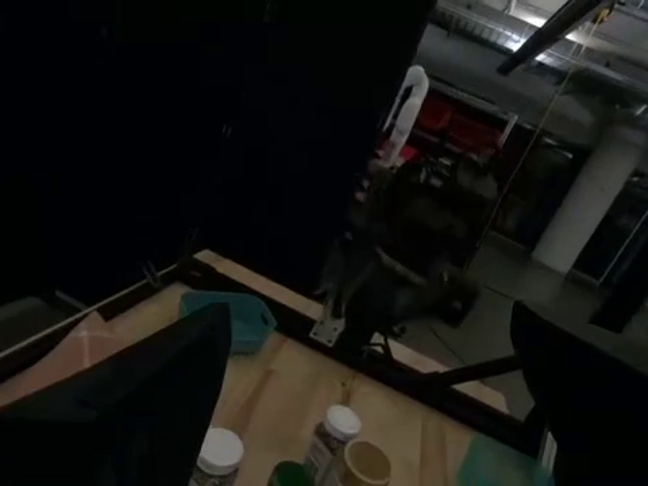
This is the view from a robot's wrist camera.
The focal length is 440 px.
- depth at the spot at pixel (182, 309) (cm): 70
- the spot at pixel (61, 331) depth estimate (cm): 60
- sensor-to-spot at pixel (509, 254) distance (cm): 542
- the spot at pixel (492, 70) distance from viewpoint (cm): 505
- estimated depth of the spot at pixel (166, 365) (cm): 7
